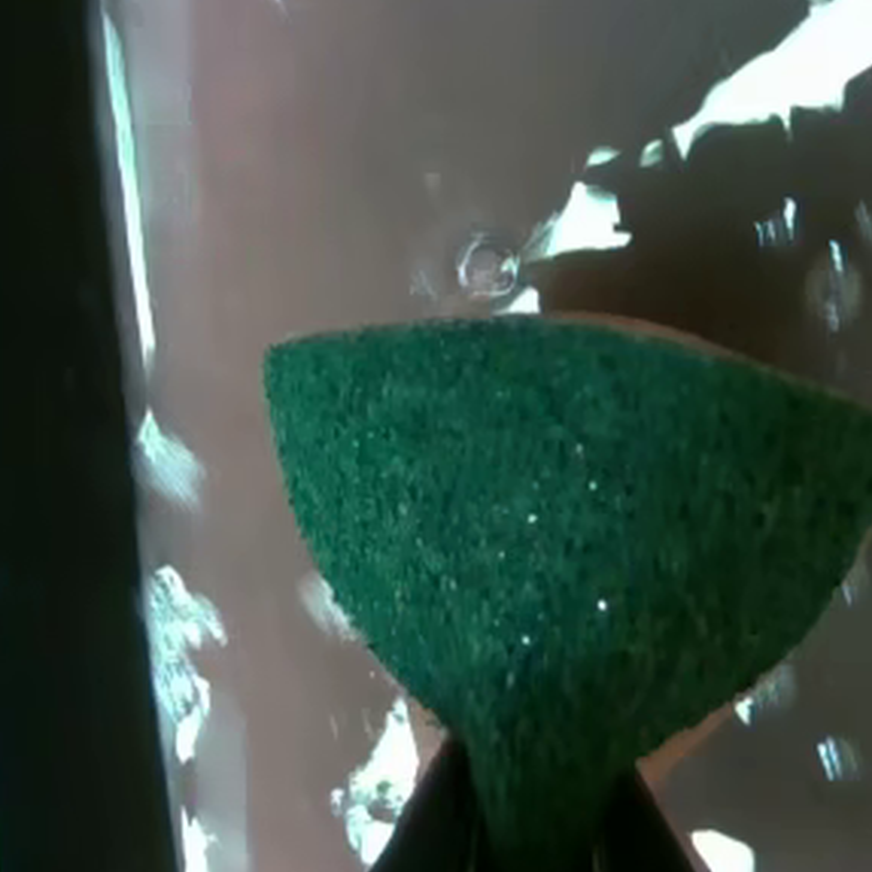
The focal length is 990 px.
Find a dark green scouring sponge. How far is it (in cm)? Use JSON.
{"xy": [587, 499], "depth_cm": 7.9}
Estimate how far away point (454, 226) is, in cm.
14.8
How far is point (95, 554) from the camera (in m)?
0.159
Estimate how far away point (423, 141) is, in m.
0.146
